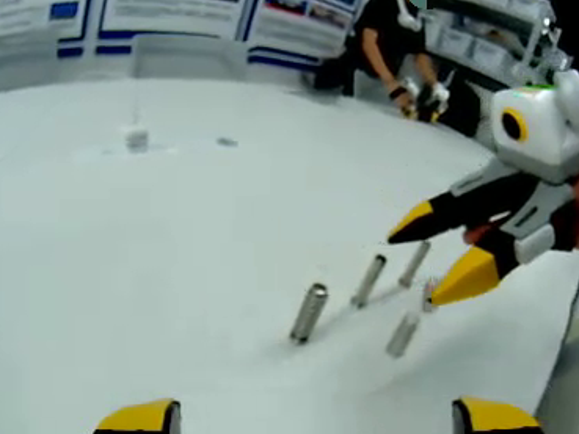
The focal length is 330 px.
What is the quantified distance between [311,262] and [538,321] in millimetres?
339

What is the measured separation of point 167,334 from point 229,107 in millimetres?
676

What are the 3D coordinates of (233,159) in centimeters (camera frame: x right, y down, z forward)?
(-9.1, -9.4, 52.7)

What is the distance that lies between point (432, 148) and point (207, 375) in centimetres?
105.7

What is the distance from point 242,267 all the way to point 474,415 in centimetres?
25.4

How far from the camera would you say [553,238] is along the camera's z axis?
0.171 meters

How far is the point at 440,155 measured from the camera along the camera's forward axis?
0.996 m

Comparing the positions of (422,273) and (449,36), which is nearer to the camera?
(422,273)

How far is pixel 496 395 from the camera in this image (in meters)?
0.236

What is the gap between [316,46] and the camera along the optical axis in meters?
2.477

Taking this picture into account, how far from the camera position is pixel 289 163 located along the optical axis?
56.6cm

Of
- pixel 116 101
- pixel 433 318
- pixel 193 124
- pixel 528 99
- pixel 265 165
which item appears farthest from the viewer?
pixel 116 101

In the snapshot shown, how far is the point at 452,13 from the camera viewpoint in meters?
2.629

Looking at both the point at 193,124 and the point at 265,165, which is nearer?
the point at 265,165

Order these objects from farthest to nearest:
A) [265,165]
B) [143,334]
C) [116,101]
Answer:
1. [116,101]
2. [265,165]
3. [143,334]

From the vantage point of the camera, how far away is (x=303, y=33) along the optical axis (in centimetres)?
234.5

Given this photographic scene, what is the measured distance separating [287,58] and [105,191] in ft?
7.888

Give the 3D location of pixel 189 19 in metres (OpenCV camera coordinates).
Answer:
(-0.663, -1.291, 1.821)

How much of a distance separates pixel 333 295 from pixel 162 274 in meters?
0.161

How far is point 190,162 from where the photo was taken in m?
0.480

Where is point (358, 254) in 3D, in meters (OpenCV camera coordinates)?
(0.081, 0.044, 0.382)

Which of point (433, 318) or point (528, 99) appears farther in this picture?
point (433, 318)

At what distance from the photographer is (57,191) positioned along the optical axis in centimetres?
33.8
